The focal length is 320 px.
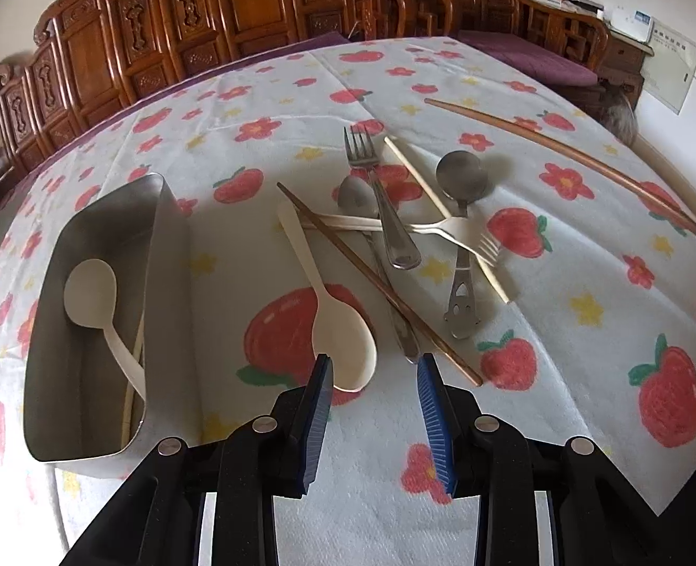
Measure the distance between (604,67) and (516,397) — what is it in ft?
4.993

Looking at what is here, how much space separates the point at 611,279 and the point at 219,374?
0.277 meters

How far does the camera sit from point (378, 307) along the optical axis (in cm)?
19.2

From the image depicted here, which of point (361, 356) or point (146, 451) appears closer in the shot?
point (146, 451)

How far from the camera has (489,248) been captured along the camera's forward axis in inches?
7.89

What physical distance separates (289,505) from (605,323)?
0.221 m

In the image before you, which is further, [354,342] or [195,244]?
[195,244]

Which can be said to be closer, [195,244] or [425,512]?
[425,512]

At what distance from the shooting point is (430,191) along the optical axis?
0.783 ft

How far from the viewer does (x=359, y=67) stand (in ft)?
1.418

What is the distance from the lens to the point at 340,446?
0.149 metres

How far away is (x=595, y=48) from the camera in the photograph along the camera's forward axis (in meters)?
0.676

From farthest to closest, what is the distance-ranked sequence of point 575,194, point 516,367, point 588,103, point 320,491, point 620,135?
point 620,135
point 588,103
point 575,194
point 516,367
point 320,491

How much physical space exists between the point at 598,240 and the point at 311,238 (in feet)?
0.750

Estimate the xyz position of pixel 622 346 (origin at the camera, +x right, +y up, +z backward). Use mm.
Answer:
(179, -42, -152)

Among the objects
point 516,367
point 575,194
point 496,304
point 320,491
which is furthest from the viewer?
point 575,194

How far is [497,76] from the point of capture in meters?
0.399

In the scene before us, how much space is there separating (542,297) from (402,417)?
4.66 inches

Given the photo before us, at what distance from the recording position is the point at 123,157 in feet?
1.212

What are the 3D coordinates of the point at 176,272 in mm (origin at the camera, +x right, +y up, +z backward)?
(-116, 7, -196)

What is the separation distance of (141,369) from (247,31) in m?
1.250

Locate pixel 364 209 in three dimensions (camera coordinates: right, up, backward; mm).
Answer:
(11, 53, -229)

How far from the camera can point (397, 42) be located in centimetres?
52.5
